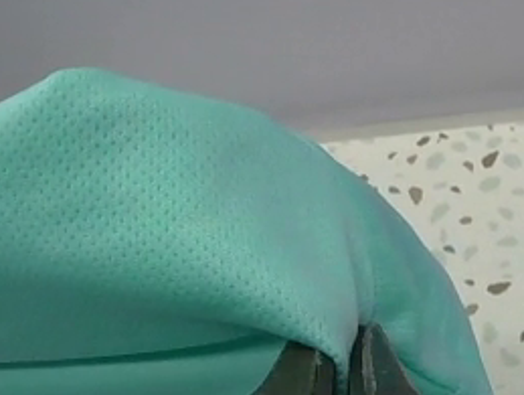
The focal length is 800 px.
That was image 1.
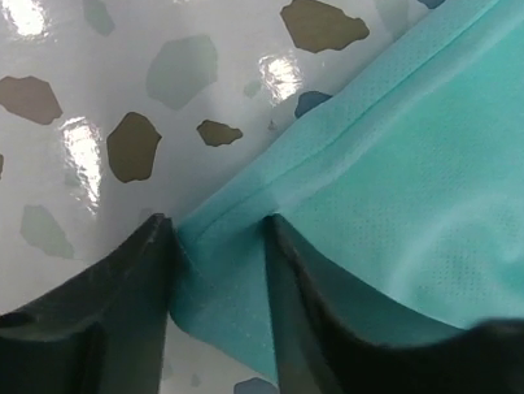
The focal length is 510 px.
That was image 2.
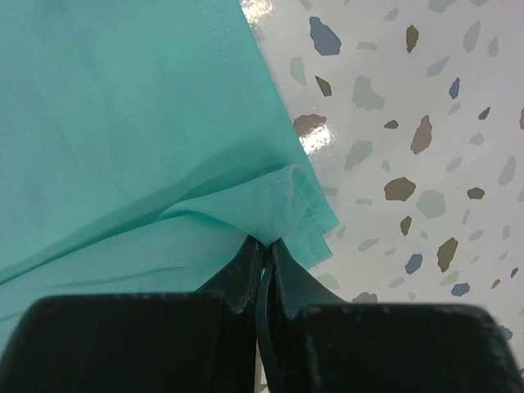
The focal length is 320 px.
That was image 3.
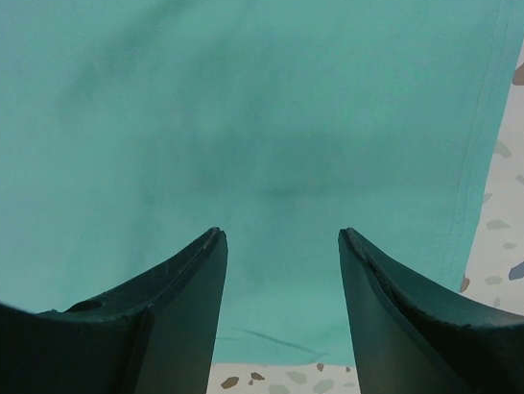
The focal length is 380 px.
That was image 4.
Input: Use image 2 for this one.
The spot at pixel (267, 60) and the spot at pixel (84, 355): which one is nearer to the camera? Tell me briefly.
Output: The spot at pixel (84, 355), by the look of it.
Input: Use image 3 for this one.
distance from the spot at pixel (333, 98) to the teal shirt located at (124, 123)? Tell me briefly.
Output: Approximately 108 mm.
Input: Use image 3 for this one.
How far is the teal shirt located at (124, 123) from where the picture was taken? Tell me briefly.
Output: Around 156 mm.
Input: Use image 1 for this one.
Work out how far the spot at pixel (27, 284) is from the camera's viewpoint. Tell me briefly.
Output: Around 137 mm.
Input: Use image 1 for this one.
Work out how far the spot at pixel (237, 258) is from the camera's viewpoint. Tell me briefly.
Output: Its depth is about 130 mm.
